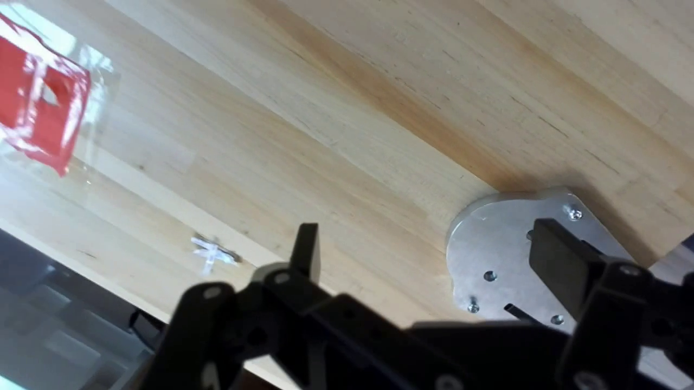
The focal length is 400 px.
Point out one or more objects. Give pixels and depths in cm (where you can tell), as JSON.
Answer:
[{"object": "small clear-and-dark scrap", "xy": [214, 252]}, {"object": "silver metal plate", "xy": [488, 244], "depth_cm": 44.4}]

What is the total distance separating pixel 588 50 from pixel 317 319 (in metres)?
0.390

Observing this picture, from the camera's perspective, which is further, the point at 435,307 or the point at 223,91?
the point at 435,307

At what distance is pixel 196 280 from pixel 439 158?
0.379 meters

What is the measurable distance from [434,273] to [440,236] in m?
0.052

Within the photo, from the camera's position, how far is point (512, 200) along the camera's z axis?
42.0 cm

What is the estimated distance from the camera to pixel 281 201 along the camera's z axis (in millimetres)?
488

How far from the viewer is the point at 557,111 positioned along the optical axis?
39.0 centimetres

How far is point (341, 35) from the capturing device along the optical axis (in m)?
0.398

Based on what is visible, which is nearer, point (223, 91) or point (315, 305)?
point (315, 305)

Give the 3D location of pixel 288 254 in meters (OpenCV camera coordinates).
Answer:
(-0.080, 0.076, 0.518)

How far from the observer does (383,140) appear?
17.07 inches

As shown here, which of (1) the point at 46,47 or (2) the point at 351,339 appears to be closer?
(2) the point at 351,339

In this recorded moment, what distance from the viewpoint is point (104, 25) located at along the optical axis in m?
0.437

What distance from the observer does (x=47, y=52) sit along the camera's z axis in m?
0.463

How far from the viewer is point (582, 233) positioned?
1.380 ft

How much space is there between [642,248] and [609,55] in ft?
0.697

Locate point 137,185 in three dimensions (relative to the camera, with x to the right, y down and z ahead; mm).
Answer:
(-274, -13, 516)
